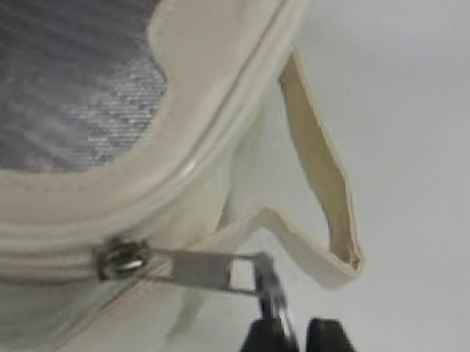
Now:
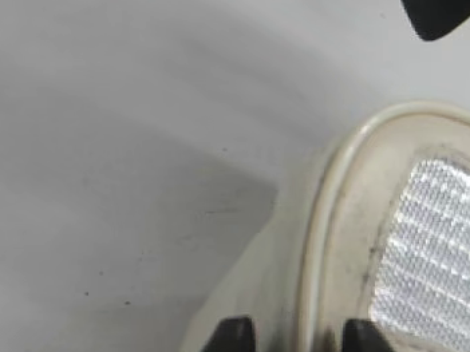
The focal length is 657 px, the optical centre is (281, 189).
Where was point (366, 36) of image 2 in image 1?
out of view
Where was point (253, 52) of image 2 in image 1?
out of view
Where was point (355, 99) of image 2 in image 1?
out of view
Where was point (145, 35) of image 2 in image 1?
out of view
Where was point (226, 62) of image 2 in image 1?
out of view
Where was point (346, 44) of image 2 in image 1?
out of view
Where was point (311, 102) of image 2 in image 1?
out of view
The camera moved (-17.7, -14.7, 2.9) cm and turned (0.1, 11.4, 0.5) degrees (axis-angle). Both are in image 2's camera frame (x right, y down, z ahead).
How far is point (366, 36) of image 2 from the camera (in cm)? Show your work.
Match in image 1: out of view, so can't triangulate
Depth ≈ 36.0 cm
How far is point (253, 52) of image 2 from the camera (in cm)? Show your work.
Match in image 1: out of view, so can't triangulate
Depth ≈ 33.9 cm
